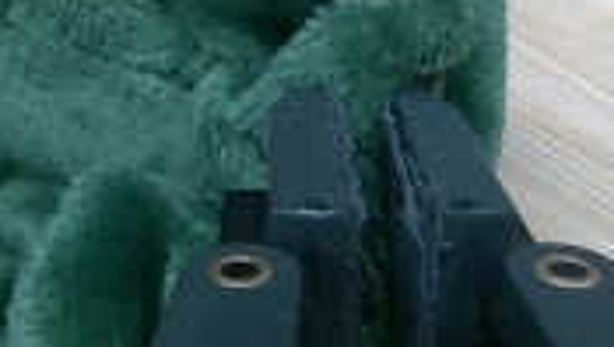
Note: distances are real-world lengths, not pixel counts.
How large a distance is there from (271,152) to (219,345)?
31 mm

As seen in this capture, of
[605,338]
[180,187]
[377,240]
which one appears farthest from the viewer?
[180,187]

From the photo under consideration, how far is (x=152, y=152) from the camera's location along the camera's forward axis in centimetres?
12.8

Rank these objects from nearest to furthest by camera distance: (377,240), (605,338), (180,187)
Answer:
(605,338) → (377,240) → (180,187)

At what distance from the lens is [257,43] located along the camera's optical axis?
13.6 centimetres

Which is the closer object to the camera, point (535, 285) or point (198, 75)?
point (535, 285)

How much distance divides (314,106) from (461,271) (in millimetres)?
30

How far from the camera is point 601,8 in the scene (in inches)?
9.24

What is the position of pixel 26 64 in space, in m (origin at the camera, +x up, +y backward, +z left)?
(0.021, -0.144, 0.054)

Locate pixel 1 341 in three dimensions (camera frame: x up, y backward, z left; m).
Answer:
(-0.037, -0.172, 0.068)

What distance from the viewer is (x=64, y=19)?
0.14 metres

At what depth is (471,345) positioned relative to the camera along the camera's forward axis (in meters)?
0.08

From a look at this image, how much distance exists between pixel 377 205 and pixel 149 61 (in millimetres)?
57

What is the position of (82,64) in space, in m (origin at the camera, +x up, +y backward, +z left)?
(0.020, -0.139, 0.042)

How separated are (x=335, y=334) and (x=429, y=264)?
0.039 ft

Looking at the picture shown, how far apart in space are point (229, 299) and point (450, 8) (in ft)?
0.22

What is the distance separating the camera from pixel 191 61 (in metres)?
0.13

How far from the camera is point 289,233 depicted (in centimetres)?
7.8

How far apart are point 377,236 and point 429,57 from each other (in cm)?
3.2

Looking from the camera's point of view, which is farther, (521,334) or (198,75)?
(198,75)

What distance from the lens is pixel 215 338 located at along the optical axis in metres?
0.06

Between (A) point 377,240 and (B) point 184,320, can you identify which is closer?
(B) point 184,320

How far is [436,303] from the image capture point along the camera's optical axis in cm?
7.9
